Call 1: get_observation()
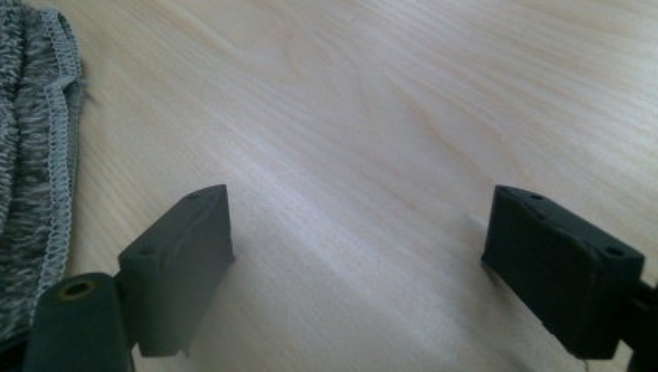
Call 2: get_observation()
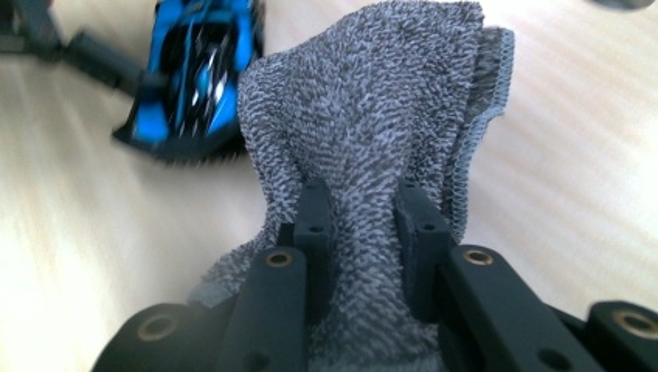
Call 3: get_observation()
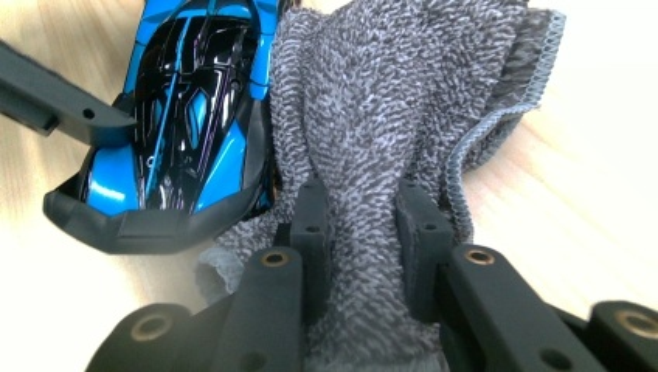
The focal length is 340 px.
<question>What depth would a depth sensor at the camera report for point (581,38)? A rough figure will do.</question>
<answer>About 0.15 m.</answer>
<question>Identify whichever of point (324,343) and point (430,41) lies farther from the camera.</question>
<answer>Point (430,41).</answer>
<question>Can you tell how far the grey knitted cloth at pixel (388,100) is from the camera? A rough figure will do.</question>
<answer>About 0.08 m.</answer>
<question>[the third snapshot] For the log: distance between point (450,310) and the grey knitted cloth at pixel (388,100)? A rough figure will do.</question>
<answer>About 0.05 m.</answer>
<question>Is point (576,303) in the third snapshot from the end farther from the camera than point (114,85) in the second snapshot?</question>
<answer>No.</answer>
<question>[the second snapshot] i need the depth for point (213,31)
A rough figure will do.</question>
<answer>About 0.19 m.</answer>
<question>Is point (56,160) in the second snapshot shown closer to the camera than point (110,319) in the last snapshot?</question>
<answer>No.</answer>
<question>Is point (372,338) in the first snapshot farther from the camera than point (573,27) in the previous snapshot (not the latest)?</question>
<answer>No.</answer>
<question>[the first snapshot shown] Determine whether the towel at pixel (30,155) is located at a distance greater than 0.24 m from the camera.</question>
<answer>No.</answer>
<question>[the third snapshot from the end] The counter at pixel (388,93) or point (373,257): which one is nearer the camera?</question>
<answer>Point (373,257).</answer>
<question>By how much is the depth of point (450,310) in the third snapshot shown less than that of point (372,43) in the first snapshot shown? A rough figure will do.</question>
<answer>0.09 m.</answer>
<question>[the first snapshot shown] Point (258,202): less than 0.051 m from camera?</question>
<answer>No.</answer>
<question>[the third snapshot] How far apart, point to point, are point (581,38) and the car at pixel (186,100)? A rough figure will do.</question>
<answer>About 0.17 m.</answer>
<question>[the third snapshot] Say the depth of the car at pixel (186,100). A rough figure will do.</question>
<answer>About 0.11 m.</answer>
